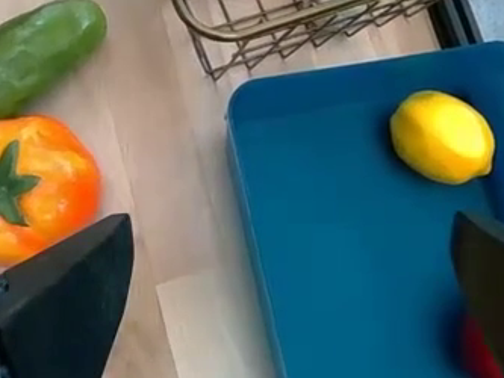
1. Suppose the image is rotated 180 degrees. Which of the orange tomato at (18, 182) or the green cucumber would end up nearer the bottom edge?
[a] the orange tomato
[b] the green cucumber
b
2. If this photo were flipped vertically, would the orange tomato at (18, 182) appear on the left or right side of the gripper?
[a] left
[b] right
a
3. If the robot must leave behind whichever item appears nearer the bottom of the photo, which of the orange tomato at (18, 182) or the green cucumber does it take?
[a] the green cucumber
[b] the orange tomato
a
4. Assuming grippers parked at each side edge of the image and the closer one picks things up, will the right gripper pick up the green cucumber?
[a] yes
[b] no
b
